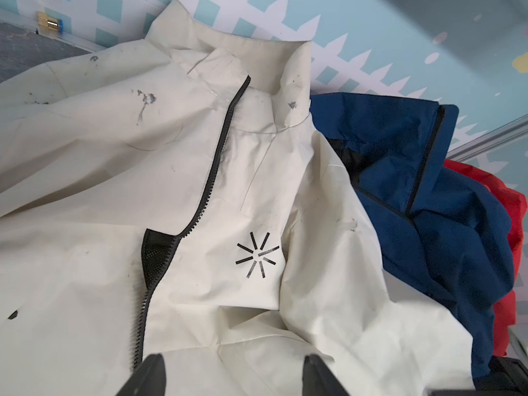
Q1. What planar move lines the claw up with the black zipper at (440, 111), no forward motion? (Unit: centimeters)
A1. 27.5cm right, 5.9cm up.

Q2. How far must the jaws travel forward to reach the level of the black zipper at (440, 111)? (Unit: centimeters)
A2. Approximately 30.5cm.

